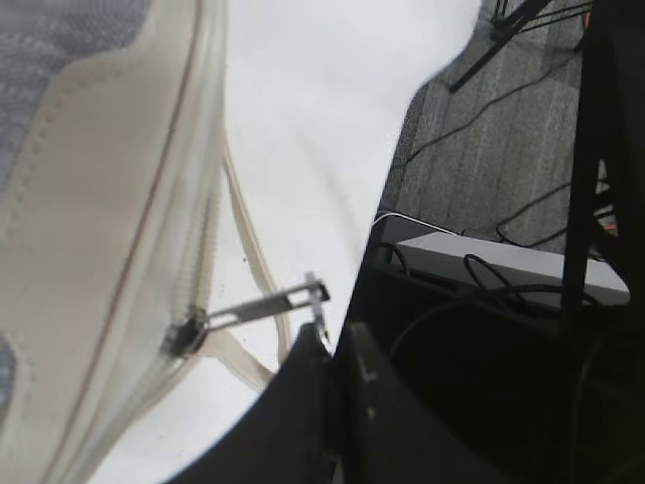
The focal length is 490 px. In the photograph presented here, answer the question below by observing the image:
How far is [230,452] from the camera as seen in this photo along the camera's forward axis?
68 millimetres

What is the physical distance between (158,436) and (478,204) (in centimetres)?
113.2

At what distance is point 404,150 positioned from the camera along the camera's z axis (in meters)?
1.225

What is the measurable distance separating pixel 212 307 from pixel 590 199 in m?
0.225

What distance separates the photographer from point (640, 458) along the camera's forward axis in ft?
0.928

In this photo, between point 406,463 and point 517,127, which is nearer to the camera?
point 406,463

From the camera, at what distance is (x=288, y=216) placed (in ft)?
0.847

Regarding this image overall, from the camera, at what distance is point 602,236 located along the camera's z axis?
0.298 m

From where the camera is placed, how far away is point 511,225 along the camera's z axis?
1260 mm

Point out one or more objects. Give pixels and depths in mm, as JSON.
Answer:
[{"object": "black stand leg", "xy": [585, 201], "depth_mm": 297}]

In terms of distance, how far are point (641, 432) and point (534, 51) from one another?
126.1 centimetres

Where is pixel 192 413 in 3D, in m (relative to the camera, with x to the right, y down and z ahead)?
(-0.061, 0.089, 0.236)

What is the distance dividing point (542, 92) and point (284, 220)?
1.282 meters

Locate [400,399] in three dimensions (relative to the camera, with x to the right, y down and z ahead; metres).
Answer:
(0.013, 0.029, 0.083)

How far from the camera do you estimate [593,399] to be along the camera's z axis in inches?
12.89

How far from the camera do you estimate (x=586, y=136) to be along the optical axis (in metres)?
0.284

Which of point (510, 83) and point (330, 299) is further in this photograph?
point (510, 83)

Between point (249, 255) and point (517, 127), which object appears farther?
point (517, 127)
